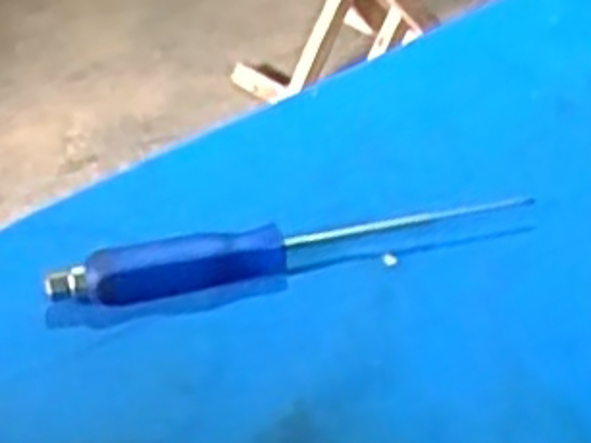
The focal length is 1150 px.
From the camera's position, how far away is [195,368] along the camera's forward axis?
0.411m

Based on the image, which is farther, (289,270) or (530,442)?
(289,270)

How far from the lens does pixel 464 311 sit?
1.401 feet

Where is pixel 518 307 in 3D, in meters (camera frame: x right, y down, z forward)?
(0.083, 0.032, 0.425)

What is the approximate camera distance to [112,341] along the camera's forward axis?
0.426m

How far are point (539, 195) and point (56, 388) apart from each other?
20.6 centimetres

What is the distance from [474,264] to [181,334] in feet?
0.379

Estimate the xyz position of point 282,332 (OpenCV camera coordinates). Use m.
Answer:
(-0.005, 0.041, 0.421)

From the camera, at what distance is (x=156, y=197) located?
0.465 meters

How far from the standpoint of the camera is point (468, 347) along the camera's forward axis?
1.360 feet

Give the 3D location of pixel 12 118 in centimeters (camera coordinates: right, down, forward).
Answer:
(-39.3, -14.3, 160.0)

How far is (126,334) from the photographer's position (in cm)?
42.8

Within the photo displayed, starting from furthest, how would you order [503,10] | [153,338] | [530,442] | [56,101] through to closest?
[56,101] → [503,10] → [153,338] → [530,442]

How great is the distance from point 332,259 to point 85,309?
97 millimetres

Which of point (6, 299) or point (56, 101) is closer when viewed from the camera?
point (6, 299)

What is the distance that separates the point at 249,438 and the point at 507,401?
90 millimetres

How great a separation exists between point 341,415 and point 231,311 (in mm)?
65

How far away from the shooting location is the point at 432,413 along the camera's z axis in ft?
1.288

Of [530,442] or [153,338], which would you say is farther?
[153,338]

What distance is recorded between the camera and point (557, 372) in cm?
40.3

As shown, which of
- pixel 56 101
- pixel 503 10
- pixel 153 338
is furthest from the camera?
pixel 56 101

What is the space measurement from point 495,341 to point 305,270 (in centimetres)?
7.9

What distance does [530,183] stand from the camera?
469mm
